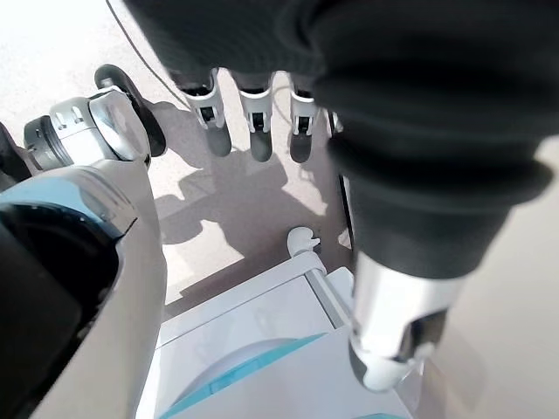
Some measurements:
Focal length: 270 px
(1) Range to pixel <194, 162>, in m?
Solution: 0.75 m.
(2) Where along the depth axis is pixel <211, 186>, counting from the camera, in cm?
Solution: 79 cm.
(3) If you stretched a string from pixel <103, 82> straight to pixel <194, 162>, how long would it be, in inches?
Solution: 10 in.
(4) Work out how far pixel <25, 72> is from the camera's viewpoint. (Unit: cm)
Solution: 57 cm.
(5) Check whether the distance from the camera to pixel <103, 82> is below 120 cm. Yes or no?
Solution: Yes.
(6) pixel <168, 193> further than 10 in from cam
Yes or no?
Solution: Yes.
